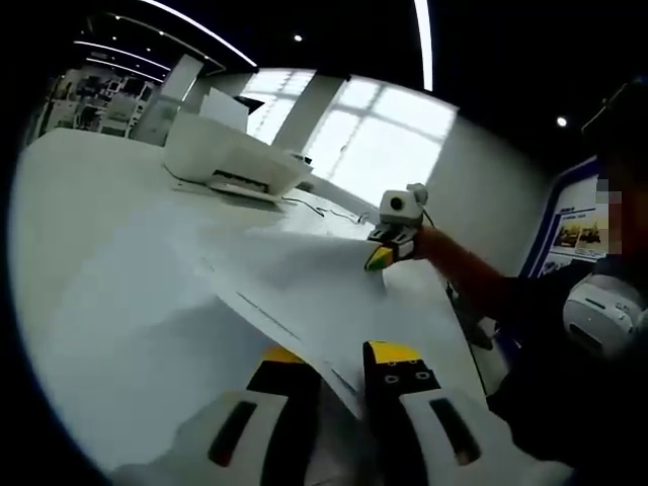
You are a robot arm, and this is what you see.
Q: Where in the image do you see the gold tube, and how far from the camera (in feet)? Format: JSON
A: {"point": null, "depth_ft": null}
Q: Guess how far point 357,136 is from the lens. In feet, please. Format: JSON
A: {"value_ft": 8.7}
